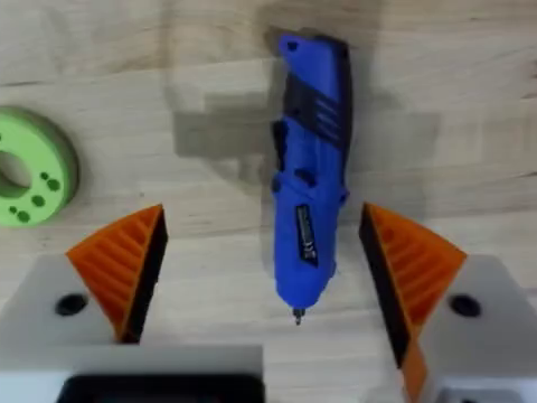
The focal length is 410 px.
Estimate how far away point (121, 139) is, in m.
0.306
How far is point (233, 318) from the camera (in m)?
0.377
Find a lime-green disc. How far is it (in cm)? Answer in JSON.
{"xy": [3, 129], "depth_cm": 28.2}
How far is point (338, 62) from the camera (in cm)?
24.9
